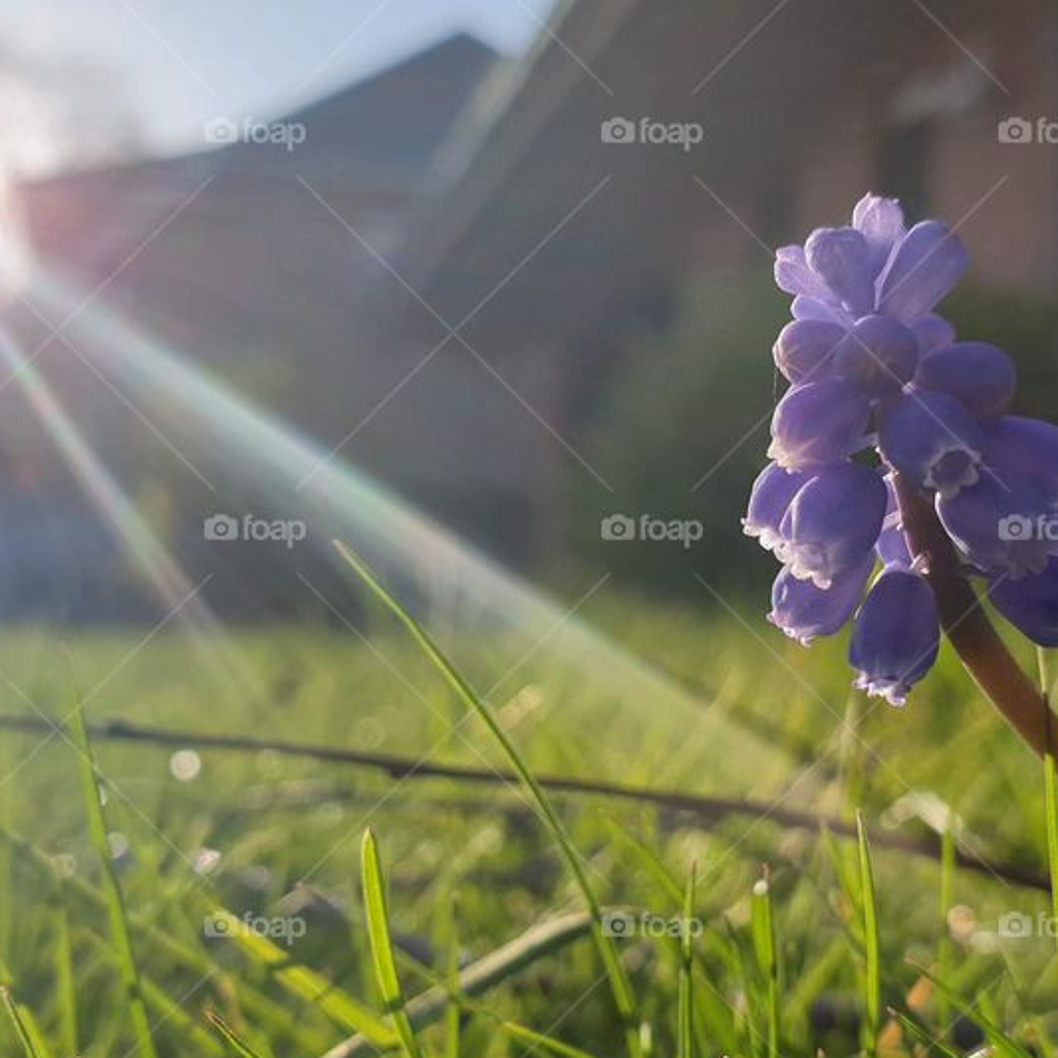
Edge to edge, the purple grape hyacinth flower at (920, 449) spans 0.025 meters.
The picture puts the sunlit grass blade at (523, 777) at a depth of 0.151 meters.
